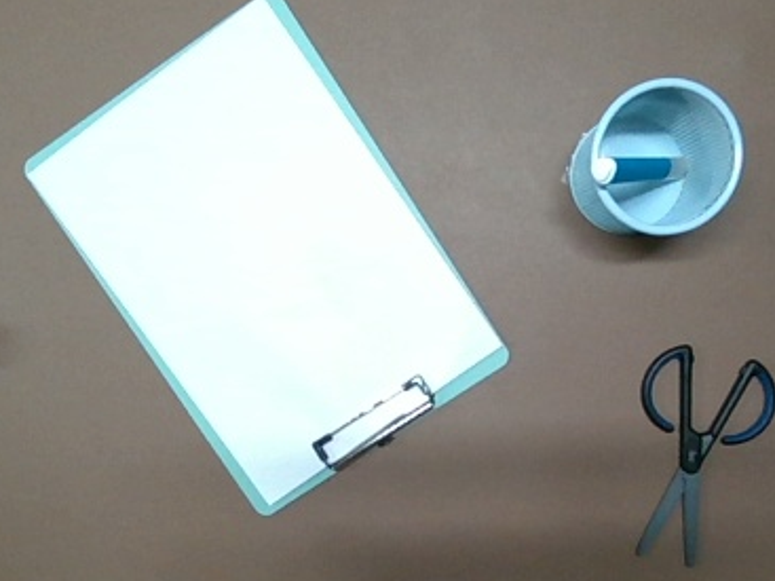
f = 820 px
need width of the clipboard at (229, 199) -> 22.2 cm
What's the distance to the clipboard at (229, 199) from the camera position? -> 58.5 cm
